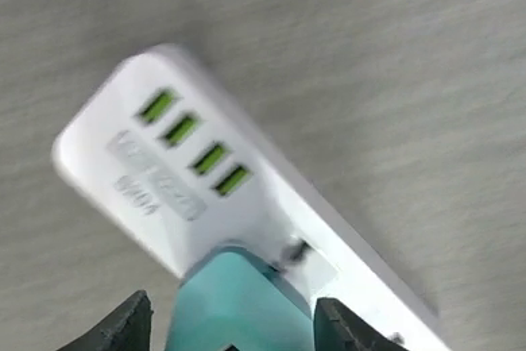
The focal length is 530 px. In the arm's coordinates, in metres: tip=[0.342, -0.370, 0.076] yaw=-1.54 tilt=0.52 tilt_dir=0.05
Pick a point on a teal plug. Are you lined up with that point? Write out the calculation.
Teal plug: pixel (239, 342)
Where the gripper would land: (236, 308)
Offset right in the image ≈ 0.001 m
Offset up in the image ≈ -0.002 m
Image right, in the arm's axes = (cos(yaw), sin(yaw)) = (cos(-1.54), sin(-1.54)) = (0.031, -1.000)
Image up, in the arm's axes = (-sin(yaw), cos(yaw)) = (1.000, 0.031)
Move = offset right * image right + offset up * image up = 0.001 * (0.031, -1.000) + (-0.002) * (1.000, 0.031) = (-0.002, -0.001) m
New position = tip + move = (0.342, -0.370) + (-0.002, -0.001) = (0.340, -0.371) m
Distance to move = sqrt((-0.002)^2 + (-0.001)^2) = 0.002 m
Lined up (within 0.02 m)? 0.002 < 0.02, so yes
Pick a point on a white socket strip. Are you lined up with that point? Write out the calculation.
White socket strip: pixel (128, 159)
Where the gripper would land: (236, 308)
Offset right in the image ≈ -0.035 m
Offset up in the image ≈ 0.034 m
Image right, in the arm's axes = (cos(yaw), sin(yaw)) = (cos(-1.54), sin(-1.54)) = (0.031, -1.000)
Image up, in the arm's axes = (-sin(yaw), cos(yaw)) = (1.000, 0.031)
Move = offset right * image right + offset up * image up = -0.035 * (0.031, -1.000) + 0.034 * (1.000, 0.031) = (0.033, 0.036) m
New position = tip + move = (0.342, -0.370) + (0.033, 0.036) = (0.375, -0.334) m
Distance to move = sqrt(0.033^2 + 0.036^2) = 0.049 m
Lined up (within 0.02 m)? 0.049 >= 0.02, so no
